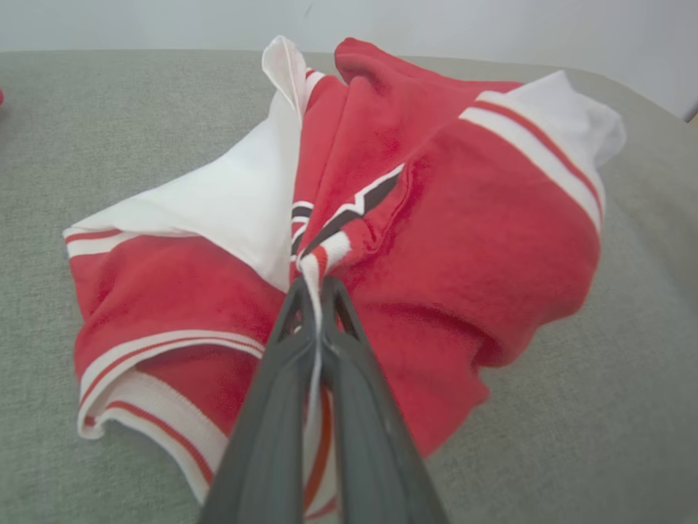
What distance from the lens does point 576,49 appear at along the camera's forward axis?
31.79 inches

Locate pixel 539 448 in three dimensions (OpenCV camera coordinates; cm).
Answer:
(8.5, 8.4, 16.3)

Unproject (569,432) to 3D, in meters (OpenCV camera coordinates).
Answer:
(0.103, 0.080, 0.172)

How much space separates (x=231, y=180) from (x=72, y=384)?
122 millimetres

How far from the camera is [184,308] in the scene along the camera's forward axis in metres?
0.14

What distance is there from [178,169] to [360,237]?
14.4 centimetres

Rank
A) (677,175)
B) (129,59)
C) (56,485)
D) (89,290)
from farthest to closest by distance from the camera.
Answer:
(677,175)
(129,59)
(89,290)
(56,485)

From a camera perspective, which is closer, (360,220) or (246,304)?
(360,220)

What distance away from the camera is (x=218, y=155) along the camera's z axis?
0.22 m

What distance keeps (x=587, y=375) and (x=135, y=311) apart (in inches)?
8.73

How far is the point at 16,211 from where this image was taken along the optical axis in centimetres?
15.5

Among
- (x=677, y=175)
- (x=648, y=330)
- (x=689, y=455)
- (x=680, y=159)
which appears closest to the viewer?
(x=689, y=455)

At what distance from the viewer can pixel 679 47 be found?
93.8 centimetres

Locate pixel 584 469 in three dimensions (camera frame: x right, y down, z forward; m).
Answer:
(0.106, 0.094, 0.164)

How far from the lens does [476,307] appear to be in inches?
4.67

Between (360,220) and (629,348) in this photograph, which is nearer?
(360,220)

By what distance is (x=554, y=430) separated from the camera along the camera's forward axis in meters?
0.17

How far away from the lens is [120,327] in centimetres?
12.9

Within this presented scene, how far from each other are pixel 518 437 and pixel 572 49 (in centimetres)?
91.9

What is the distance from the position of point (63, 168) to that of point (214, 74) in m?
0.17

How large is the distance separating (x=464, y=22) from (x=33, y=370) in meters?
0.78

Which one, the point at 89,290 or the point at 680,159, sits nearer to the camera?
the point at 89,290

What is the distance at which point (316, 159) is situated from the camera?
5.70 inches
